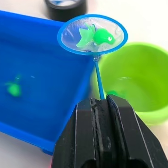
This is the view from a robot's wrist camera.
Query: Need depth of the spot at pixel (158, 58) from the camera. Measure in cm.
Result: About 24.3 centimeters.
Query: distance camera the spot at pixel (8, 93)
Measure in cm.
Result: About 30.0 centimeters.
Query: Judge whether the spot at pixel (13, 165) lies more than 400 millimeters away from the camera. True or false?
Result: False.
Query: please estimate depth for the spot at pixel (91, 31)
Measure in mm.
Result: About 194 millimeters.
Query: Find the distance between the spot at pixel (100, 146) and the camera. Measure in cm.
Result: About 5.9 centimeters.
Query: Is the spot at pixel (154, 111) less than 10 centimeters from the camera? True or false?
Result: False.
